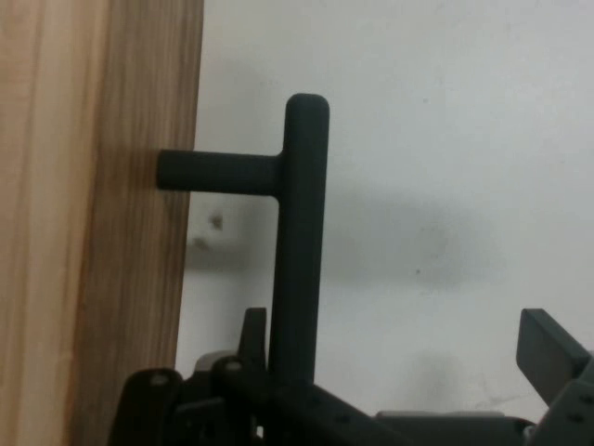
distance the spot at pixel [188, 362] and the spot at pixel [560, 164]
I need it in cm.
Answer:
19 cm
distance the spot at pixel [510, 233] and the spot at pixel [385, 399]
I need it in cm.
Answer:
9 cm
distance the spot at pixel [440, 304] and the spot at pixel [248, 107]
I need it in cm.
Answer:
12 cm
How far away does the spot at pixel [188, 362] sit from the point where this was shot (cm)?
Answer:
25 cm
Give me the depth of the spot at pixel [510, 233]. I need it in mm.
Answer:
252 mm
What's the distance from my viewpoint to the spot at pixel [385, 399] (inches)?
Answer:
10 in
